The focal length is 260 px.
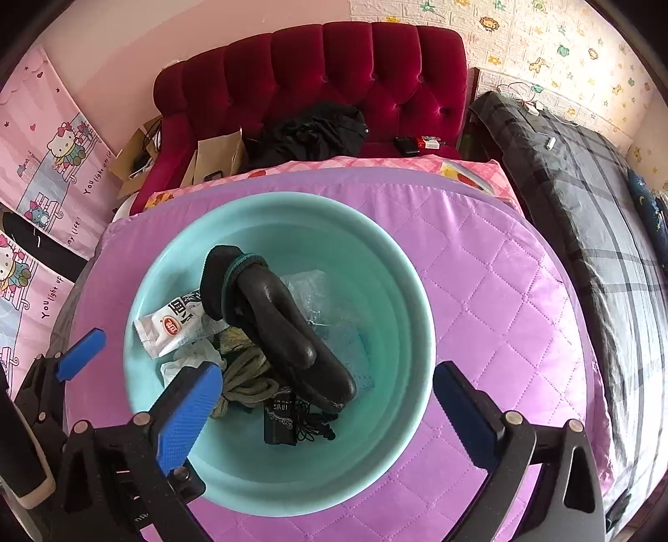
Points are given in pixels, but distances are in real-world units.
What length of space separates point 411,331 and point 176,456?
15.7 cm

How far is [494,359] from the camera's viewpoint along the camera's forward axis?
22.4 centimetres

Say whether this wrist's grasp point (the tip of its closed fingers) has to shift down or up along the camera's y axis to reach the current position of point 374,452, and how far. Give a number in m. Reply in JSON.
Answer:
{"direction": "down", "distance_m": 0.072}

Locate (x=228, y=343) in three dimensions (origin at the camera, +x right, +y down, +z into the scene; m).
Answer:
(-0.101, 0.054, 0.239)

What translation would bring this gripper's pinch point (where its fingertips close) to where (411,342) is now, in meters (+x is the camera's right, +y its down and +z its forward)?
(0.056, 0.000, 0.039)

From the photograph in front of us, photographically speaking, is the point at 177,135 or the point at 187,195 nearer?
the point at 187,195

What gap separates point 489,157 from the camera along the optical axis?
857 millimetres

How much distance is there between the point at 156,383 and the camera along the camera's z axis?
19.5 centimetres

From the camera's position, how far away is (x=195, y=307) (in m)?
0.201

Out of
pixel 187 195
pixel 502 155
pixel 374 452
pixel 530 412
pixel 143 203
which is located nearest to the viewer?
pixel 374 452

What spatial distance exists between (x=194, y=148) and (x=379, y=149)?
749 mm

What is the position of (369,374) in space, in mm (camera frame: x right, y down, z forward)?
(33, 71, 205)

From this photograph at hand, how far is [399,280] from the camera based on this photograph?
18.4 centimetres

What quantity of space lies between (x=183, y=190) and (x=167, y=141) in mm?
672

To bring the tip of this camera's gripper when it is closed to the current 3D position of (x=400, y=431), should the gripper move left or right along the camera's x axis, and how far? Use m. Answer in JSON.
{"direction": "right", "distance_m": 0.044}

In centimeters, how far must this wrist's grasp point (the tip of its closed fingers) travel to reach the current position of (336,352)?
9.5

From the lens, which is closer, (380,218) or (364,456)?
(364,456)

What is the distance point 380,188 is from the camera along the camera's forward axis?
1.067 ft

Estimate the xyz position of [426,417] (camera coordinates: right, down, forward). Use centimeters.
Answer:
(9.5, 12.6, 21.8)

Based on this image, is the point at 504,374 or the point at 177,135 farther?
the point at 177,135

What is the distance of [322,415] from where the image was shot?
0.740 feet

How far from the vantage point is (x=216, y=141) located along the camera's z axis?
2.706 ft

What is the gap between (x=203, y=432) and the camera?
203mm

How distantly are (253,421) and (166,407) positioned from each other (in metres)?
0.192

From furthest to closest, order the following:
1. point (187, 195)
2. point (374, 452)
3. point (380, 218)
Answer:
point (187, 195)
point (380, 218)
point (374, 452)

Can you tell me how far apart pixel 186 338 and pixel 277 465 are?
0.444 ft

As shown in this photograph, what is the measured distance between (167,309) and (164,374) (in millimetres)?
64
